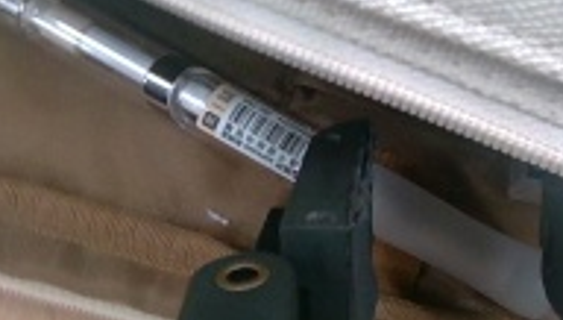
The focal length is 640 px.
### From this vantage point, how far off is the point at (112, 30)?
A: 4.5 inches
B: 7.6 inches
A

### Verify: the pen near (148, 83) has smaller depth from the camera than the point at (362, 268).
A: No
B: Yes
A

### At what distance from the camera does the point at (83, 297) appear?
A: 4.9 inches
B: 2.3 inches
A

### Along the viewing direction, how far away is the point at (33, 48)?
A: 5.5 inches
B: 3.9 inches
A

### Estimate the true distance between the pen near (148, 83) and the point at (83, 297).
A: 1.1 inches
B: 1.7 inches
C: 2.6 inches
D: 0.7 inches
B

### What distance separates the point at (376, 107) from the camera?
A: 7.9 inches
B: 3.3 inches
C: 5.1 inches
D: 2.1 inches
C

### The point at (162, 124): how much farther than the point at (139, 51)?
A: 0.2 inches
B: 1.0 inches
C: 0.3 inches
D: 0.5 inches
B

